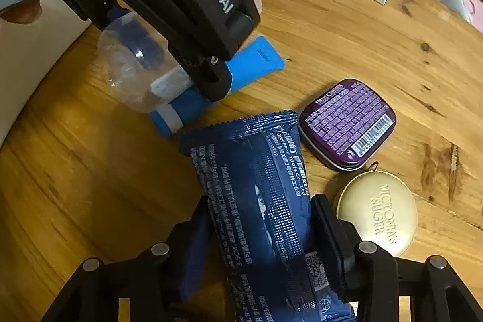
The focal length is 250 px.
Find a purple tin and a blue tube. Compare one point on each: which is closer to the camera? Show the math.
Purple tin: pixel (347, 125), depth ~ 13.0 cm
Blue tube: pixel (253, 63), depth ~ 15.3 cm
Compare the depths: 13.0 < 15.3
Closer: purple tin
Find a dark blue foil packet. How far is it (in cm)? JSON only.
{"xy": [265, 207], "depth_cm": 9.5}
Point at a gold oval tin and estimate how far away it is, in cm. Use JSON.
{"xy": [379, 214], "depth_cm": 10.9}
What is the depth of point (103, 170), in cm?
12.8
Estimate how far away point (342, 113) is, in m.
0.133
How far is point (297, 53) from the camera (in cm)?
17.6
